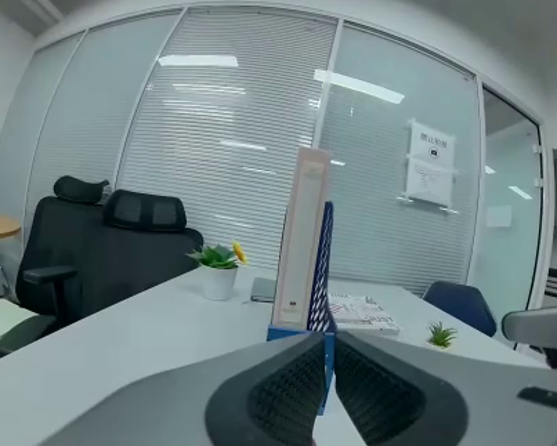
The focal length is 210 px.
At what distance from the camera does the spot at pixel [324, 269] appear in meters? Leave out the unit. 0.343
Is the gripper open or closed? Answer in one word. Closed
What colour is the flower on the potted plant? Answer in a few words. Yellow
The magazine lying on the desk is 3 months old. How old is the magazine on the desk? The magazine is 3 months old.
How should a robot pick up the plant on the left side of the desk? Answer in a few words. Grip the pot gently, keeping it upright
